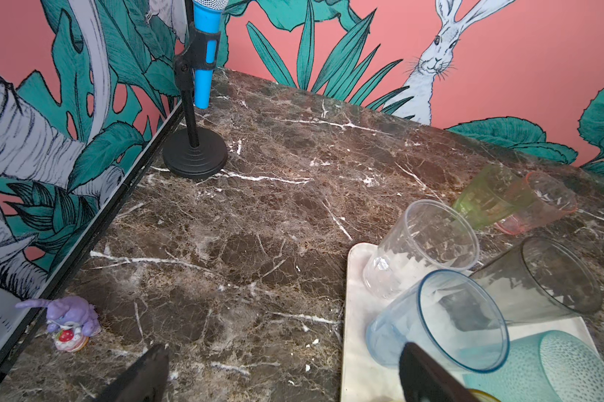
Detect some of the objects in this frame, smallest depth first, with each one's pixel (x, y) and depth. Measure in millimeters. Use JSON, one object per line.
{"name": "purple cat figurine", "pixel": [73, 311], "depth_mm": 258}
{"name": "clear plastic cup", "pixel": [518, 283], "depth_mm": 272}
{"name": "blue plastic cup", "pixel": [446, 313], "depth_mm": 272}
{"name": "clear plastic cup", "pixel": [430, 235], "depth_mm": 312}
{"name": "blue microphone", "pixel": [206, 76], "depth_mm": 368}
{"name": "black microphone stand", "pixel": [192, 152], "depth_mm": 441}
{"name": "clear plastic cup", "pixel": [554, 201], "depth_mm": 466}

